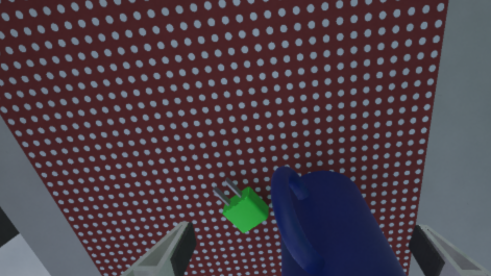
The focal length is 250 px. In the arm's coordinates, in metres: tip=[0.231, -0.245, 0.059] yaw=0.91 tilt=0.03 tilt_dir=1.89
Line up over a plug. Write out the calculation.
Plug: pixel (243, 207)
Spot straight below the gripper: (295, 178)
Offset right in the picture ≈ -0.038 m
Offset up in the picture ≈ -0.034 m
Picture right, in the arm's axes = (cos(yaw), sin(yaw)) = (cos(0.91), sin(0.91)) = (0.614, 0.790)
Picture up, in the arm's axes = (-sin(yaw), cos(yaw)) = (-0.790, 0.614)
Move = offset right × picture right + offset up × picture up = -0.038 × (0.614, 0.790) + (-0.034) × (-0.790, 0.614) = (0.004, -0.051) m
New position = tip + move = (0.231, -0.245) + (0.004, -0.051) = (0.235, -0.296) m
Length of the move = √(0.004² + (-0.051)²) = 0.051 m
Lined up before moving (within 0.02 m)? 0.051 ≥ 0.02, so no
